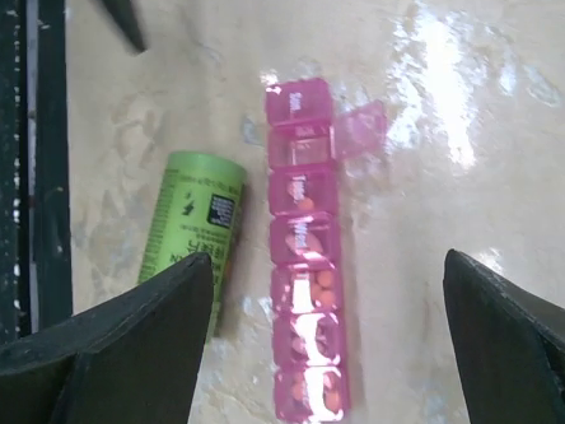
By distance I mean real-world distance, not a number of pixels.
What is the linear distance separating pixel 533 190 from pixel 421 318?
0.10m

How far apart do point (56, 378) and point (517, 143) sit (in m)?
0.28

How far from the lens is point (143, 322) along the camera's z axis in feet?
0.32

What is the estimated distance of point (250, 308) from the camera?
1.035 feet

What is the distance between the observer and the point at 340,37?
0.33 m

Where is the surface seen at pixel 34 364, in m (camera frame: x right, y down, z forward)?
(-0.033, 0.020, 0.070)

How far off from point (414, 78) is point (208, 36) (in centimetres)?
15.4

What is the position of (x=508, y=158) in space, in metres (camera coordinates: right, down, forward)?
(0.133, -0.032, 0.284)

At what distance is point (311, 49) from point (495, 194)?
156 mm

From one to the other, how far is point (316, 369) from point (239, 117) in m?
0.17

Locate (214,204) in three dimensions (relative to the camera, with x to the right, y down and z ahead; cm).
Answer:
(-3.8, -0.4, 29.1)

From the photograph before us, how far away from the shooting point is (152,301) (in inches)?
4.15

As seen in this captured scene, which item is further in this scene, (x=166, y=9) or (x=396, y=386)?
(x=166, y=9)

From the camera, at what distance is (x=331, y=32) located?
33.6 centimetres

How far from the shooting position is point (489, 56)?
299mm

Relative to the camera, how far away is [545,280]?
265 mm

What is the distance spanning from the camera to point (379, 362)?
0.28m

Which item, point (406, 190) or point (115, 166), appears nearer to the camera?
point (406, 190)

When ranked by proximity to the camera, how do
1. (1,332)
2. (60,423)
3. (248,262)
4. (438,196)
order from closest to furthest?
(60,423)
(438,196)
(248,262)
(1,332)

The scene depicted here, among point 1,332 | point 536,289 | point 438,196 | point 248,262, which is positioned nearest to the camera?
point 536,289

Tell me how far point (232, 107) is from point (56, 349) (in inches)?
11.16

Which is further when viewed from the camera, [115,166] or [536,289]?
[115,166]

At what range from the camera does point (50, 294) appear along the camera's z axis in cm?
36.4
